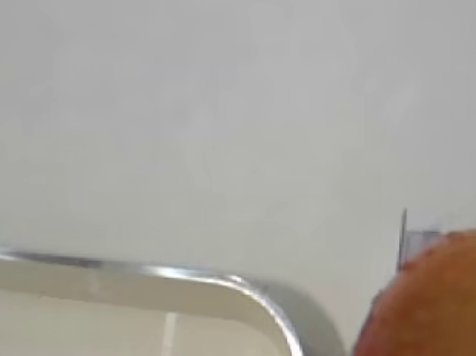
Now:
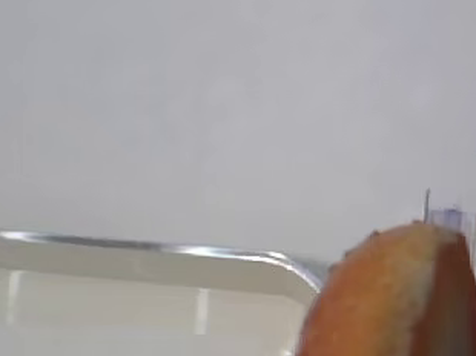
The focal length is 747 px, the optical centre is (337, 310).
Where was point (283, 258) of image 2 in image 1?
[239, 281]
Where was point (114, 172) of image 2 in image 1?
[72, 185]
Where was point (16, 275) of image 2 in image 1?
out of view
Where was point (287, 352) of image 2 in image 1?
out of view
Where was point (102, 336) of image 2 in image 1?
out of view
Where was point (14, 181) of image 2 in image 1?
out of view
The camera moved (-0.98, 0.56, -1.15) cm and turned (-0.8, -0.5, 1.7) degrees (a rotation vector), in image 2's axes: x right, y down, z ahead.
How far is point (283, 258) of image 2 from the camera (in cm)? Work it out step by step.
Match in image 1: (239, 281)
Lens distortion: small
Without the rotation = (239, 281) rotated by (0.8, 0.5, -1.7) degrees = (245, 273)
Disparity in x = 245 - 283 = -38 px
Pixels from centre = 245 - 337 = -92 px
Depth = (focal length · move right - pixels from centre · move ahead) / disparity = (747 · (-0.98) - (-92) · (-1.15)) / (-38) = (-732.06 - 105.8) / (-38) = -837.86 / (-38) = 22.0 cm
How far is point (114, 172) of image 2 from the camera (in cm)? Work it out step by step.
Match in image 1: (72, 185)
Lens distortion: small
Without the rotation = (72, 185) rotated by (0.8, 0.5, -1.7) degrees = (75, 182)
Disparity in x = 75 - 114 = -39 px
Pixels from centre = 75 - 337 = -262 px
Depth = (focal length · move right - pixels from centre · move ahead) / disparity = (747 · (-0.98) - (-262) · (-1.15)) / (-39) = (-732.06 - 301.3) / (-39) = -1033.36 / (-39) = 26.5 cm
